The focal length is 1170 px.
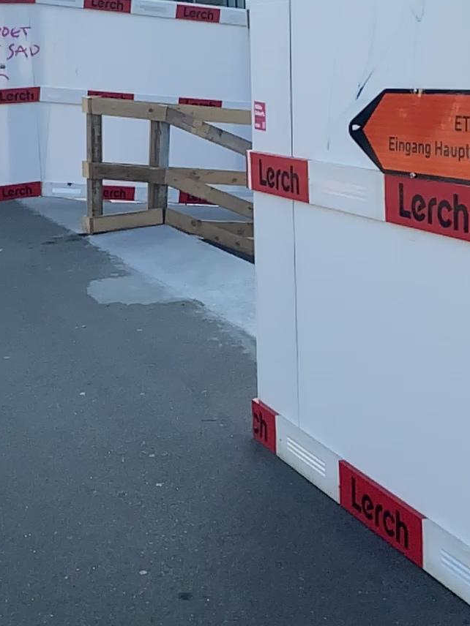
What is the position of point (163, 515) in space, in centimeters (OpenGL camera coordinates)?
(-24, -65, -391)

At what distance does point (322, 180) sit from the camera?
3.82 metres

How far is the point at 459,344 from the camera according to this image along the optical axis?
10.5 ft

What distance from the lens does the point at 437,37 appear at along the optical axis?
3130mm

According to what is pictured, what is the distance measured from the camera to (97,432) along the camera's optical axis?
15.4 feet

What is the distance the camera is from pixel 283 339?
4271 mm

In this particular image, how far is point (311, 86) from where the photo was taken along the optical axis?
3814mm

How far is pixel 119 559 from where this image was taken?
3.60 metres

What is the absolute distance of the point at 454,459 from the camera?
10.9 feet

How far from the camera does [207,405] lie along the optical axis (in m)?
5.05
